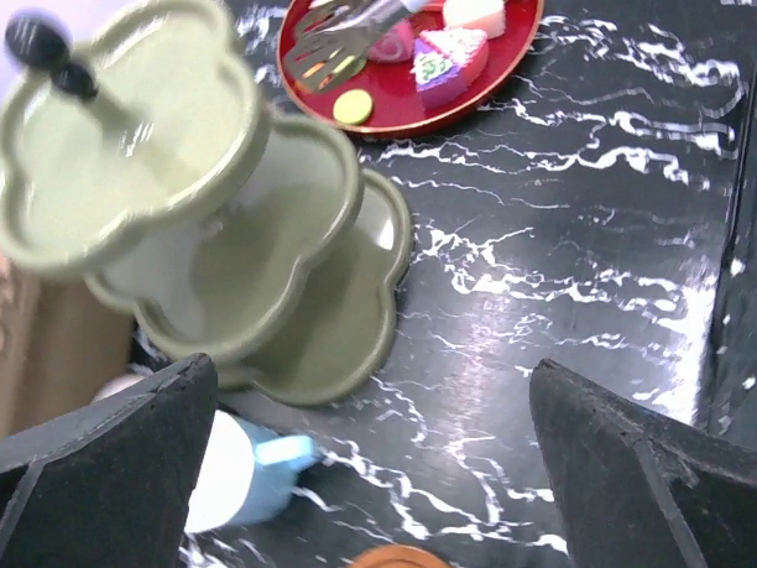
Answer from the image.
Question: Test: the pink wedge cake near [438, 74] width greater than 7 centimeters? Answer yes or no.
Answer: No.

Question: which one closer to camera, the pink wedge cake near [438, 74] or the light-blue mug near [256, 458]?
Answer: The light-blue mug.

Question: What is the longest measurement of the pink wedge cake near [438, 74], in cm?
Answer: 6.4 centimeters.

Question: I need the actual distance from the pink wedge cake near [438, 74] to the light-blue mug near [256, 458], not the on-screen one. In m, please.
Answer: 0.404 meters.

